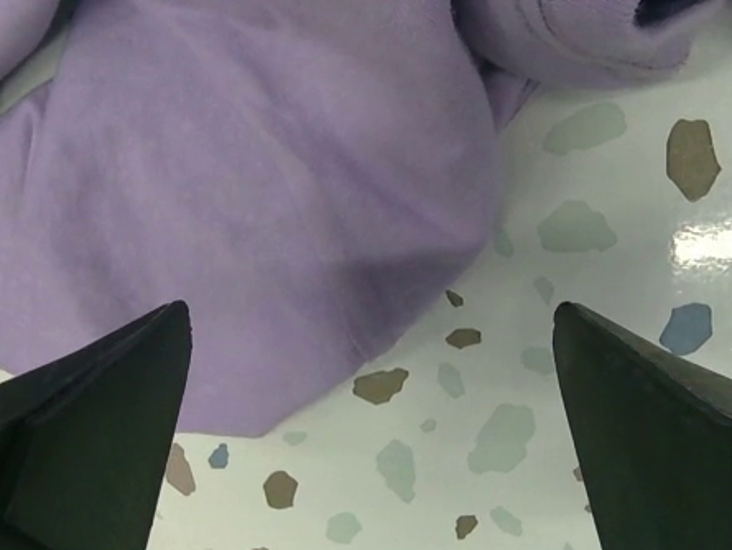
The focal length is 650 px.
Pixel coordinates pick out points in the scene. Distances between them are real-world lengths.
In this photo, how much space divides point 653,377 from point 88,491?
8.7 centimetres

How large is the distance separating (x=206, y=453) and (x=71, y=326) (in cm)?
6.6

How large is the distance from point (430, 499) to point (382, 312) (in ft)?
0.215

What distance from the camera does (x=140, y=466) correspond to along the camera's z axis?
12.0 cm

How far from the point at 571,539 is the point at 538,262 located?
89 mm

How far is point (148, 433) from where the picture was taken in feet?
0.406

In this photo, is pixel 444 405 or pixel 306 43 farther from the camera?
pixel 444 405

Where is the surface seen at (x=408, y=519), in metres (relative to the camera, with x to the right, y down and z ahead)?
(0.014, 0.080, 0.215)

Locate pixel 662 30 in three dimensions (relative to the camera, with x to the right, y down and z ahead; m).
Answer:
(0.056, -0.046, 0.117)

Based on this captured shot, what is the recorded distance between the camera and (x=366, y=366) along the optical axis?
202mm

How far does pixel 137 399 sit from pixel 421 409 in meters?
0.104

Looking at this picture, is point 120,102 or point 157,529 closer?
point 120,102

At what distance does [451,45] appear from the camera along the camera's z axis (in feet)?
0.429

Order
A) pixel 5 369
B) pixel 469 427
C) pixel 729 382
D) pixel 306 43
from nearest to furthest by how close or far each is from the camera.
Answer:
pixel 729 382 < pixel 306 43 < pixel 469 427 < pixel 5 369

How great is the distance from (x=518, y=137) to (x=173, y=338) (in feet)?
0.329

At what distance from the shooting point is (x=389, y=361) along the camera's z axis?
7.86 inches

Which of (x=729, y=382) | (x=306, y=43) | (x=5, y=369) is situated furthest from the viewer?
(x=5, y=369)

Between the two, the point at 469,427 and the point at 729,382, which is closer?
the point at 729,382

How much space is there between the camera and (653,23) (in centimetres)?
11.7

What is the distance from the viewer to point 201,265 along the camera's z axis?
20.9 centimetres

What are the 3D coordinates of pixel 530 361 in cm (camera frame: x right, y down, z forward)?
(4.7, 2.5, 18.7)

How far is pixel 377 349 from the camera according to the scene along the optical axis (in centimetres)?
19.9

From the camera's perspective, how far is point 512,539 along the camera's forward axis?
0.675 ft
